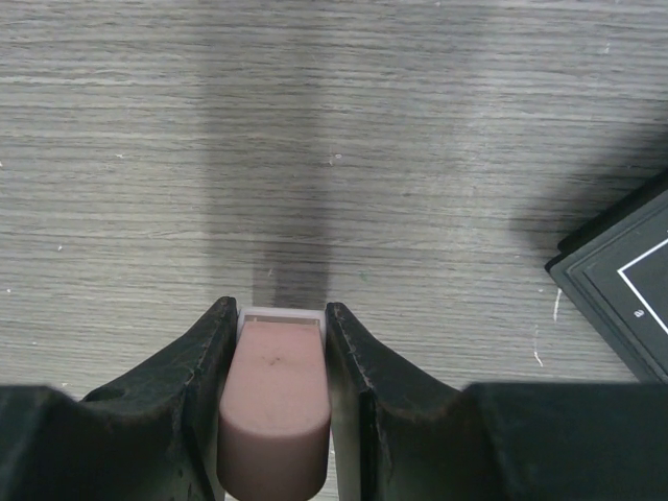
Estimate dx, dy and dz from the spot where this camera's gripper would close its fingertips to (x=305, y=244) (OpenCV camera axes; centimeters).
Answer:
(0.7, -2.2, 1.3)

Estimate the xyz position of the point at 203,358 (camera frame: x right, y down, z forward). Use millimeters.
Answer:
(-27, 22, 91)

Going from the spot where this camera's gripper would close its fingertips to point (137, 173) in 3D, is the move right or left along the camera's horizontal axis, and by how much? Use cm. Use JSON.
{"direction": "left", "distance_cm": 5.0}

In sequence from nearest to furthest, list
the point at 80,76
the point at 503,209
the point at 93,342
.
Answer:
the point at 80,76
the point at 503,209
the point at 93,342

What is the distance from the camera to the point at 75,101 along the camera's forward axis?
0.455ft

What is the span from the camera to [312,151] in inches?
5.81

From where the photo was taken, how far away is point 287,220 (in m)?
0.158

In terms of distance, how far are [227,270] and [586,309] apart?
0.121 meters

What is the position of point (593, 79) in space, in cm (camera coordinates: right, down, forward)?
(7.6, -5.0, 14.1)

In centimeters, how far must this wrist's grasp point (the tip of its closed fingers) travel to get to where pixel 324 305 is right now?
2.7

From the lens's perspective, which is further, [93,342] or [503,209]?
[93,342]

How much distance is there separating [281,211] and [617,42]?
111 millimetres

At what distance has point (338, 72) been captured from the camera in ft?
0.452

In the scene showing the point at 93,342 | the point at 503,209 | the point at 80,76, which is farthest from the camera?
the point at 93,342

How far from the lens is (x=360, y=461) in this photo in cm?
8.5

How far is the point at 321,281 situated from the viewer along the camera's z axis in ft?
0.550

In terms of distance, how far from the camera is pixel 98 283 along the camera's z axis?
0.547ft

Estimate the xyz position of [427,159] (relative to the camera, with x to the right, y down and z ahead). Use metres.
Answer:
(0.030, -0.029, 0.149)

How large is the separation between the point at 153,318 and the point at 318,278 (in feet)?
0.225

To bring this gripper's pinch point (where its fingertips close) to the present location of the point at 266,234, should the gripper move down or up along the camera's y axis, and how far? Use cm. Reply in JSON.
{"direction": "up", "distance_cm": 2.6}

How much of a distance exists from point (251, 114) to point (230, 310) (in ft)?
0.204

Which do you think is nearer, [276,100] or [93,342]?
[276,100]

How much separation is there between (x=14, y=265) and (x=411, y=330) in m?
0.156

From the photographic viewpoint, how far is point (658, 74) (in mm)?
141

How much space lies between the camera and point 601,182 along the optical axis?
0.504 feet

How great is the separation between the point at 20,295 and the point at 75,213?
0.047m
